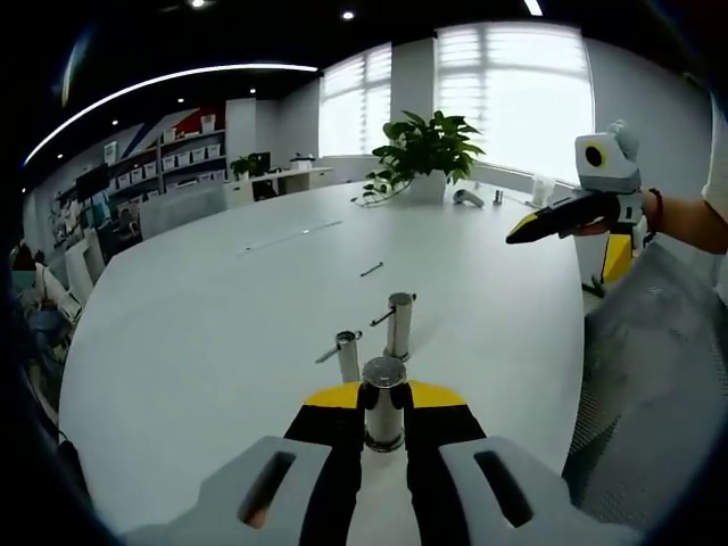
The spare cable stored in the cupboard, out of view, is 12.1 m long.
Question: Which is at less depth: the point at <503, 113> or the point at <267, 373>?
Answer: point at <267, 373>

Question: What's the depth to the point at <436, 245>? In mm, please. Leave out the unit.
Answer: 474

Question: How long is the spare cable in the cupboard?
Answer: 12.1 m

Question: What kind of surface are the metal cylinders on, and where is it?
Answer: They are on a large white table in an indoor room.

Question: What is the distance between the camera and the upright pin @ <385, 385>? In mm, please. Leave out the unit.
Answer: 94

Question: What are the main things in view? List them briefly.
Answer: Metal cylinders, grippers, a potted plant, a table, shelves, windows

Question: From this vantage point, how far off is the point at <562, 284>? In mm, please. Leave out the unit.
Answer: 338

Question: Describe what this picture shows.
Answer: A gripper with yellow-tipped jaws is around a metal cylinder at a white table, with other metal cylinders nearby, a leafy plant farther back and a second gripper held by a person on the right.

